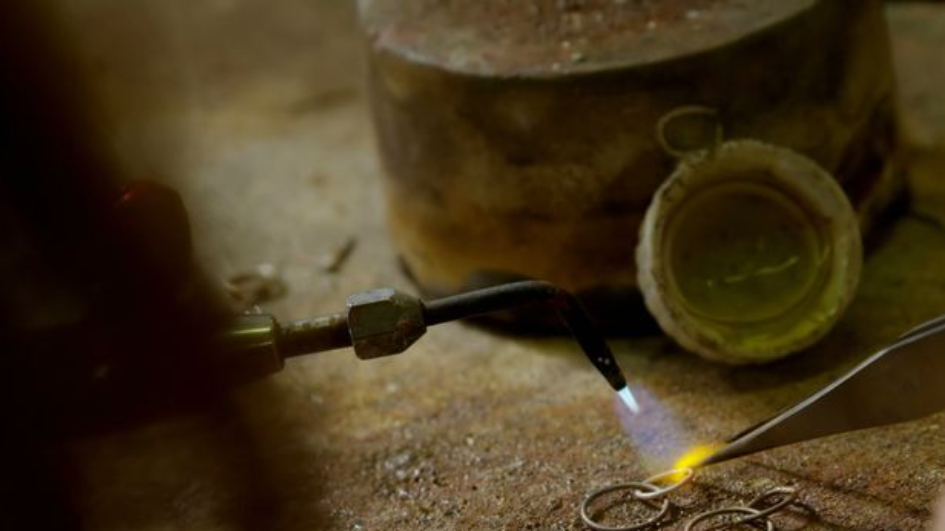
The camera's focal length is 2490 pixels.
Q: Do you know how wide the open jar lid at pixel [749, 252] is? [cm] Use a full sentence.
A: A grasp on the open jar lid at pixel [749, 252] requires a jaw opening of about 4.2 cm.
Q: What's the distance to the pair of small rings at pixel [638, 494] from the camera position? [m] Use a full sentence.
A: The estimated depth of the pair of small rings at pixel [638, 494] from the camera is 0.425 m.
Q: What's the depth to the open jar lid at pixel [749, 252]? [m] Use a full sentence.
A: The depth of the open jar lid at pixel [749, 252] is 0.470 m.
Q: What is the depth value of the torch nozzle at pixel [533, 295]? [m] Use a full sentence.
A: The torch nozzle at pixel [533, 295] lies at roughly 0.431 m from the camera.
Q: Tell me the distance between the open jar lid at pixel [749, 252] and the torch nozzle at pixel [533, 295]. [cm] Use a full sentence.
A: The vector from the open jar lid at pixel [749, 252] to the torch nozzle at pixel [533, 295] has a length of 5.6 cm.
